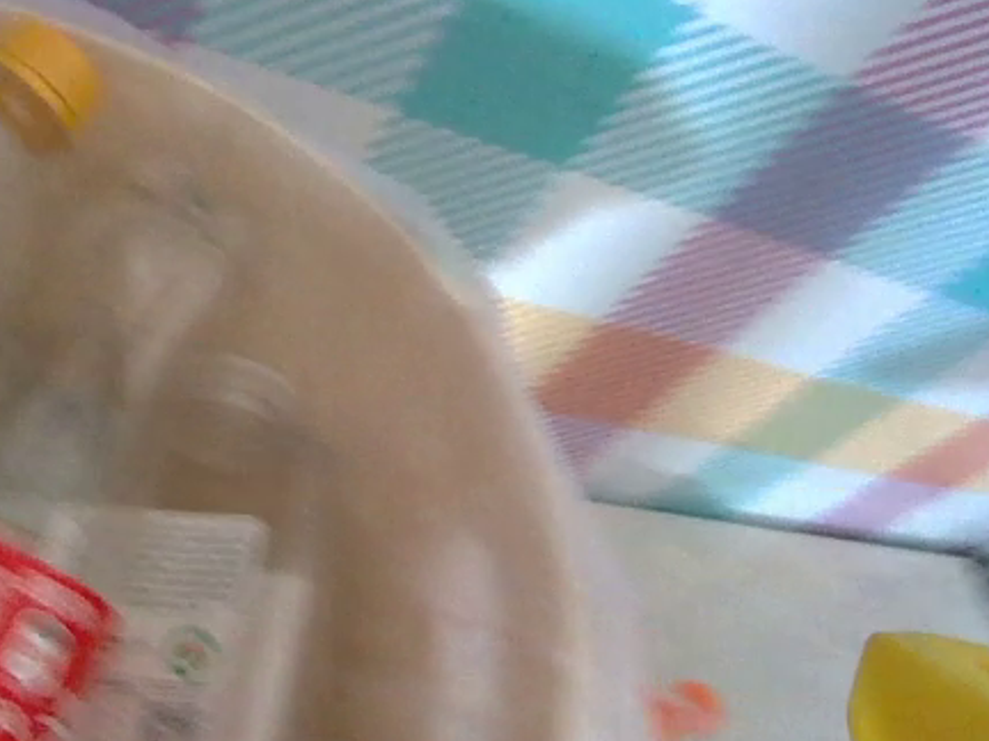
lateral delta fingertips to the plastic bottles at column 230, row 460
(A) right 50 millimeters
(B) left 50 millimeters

B

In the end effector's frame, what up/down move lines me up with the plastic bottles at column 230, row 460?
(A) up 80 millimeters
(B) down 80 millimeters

B

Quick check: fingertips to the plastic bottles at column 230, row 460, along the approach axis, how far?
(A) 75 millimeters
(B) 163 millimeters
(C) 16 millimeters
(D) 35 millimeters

B

